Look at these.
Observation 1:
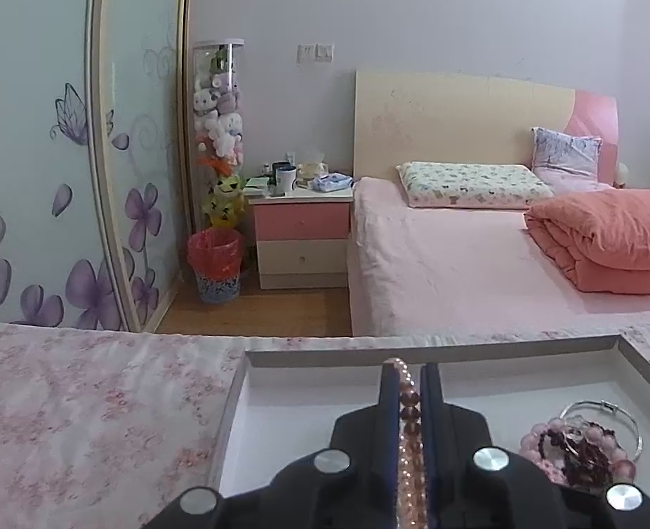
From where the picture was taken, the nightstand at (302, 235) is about 2.0 meters away.
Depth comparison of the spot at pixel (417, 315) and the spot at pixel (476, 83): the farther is the spot at pixel (476, 83).
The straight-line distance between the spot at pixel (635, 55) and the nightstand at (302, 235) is 2.2 meters.
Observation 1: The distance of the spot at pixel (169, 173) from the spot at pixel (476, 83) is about 1.6 meters.
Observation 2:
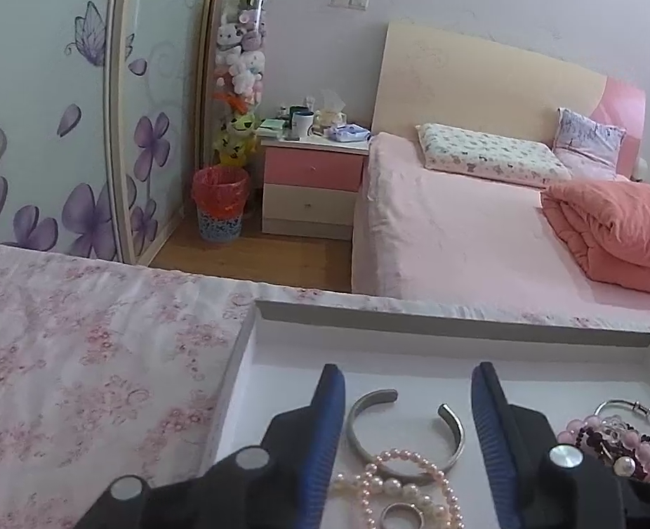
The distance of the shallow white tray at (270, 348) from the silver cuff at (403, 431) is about 0.1 meters.
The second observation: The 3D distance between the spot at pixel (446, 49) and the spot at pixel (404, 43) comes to 0.2 meters.
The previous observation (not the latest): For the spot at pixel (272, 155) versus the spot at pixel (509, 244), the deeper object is the spot at pixel (272, 155).
